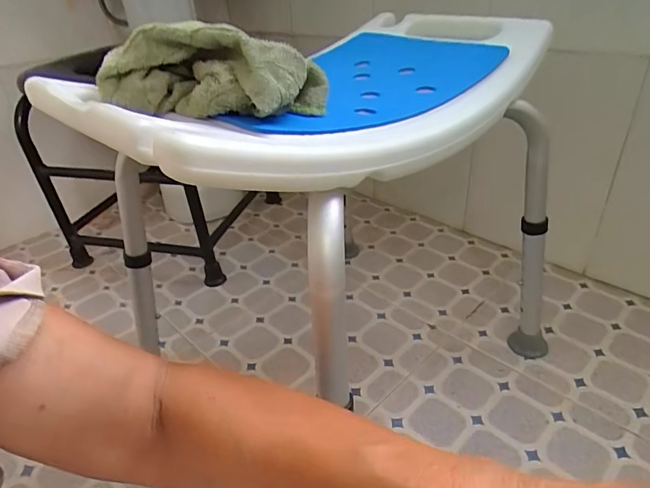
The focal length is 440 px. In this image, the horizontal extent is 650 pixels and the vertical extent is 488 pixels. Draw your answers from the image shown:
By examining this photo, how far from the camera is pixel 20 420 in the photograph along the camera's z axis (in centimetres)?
19.2

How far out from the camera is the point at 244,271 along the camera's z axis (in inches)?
35.61

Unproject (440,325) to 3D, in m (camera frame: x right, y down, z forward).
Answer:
(0.192, 0.135, 0.727)

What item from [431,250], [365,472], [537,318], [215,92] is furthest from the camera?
[431,250]

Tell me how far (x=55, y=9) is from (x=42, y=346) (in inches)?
45.12

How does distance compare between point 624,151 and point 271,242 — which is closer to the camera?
point 624,151

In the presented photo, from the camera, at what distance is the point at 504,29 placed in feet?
1.782

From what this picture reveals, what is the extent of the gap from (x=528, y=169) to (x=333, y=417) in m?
0.431

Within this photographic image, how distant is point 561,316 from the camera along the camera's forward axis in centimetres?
73.8

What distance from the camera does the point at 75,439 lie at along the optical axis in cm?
22.2

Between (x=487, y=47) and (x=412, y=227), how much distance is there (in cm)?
51.5

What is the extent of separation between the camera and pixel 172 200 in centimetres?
121.4

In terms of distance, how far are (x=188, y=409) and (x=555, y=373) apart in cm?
57.1

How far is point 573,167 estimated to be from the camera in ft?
2.562

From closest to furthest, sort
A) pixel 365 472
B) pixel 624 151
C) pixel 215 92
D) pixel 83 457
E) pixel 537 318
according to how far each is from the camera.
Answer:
pixel 365 472
pixel 83 457
pixel 215 92
pixel 537 318
pixel 624 151

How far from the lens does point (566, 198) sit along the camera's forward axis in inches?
32.03

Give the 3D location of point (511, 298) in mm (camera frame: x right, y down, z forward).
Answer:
(332, 97, 782)

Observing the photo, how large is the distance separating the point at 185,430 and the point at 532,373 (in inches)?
21.67

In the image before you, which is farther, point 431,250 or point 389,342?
point 431,250

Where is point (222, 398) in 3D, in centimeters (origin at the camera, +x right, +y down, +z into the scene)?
(-5.9, 8.9, 25.1)

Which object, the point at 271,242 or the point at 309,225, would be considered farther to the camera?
the point at 271,242

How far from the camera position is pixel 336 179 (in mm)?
302

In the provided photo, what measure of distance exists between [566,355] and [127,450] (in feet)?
2.078
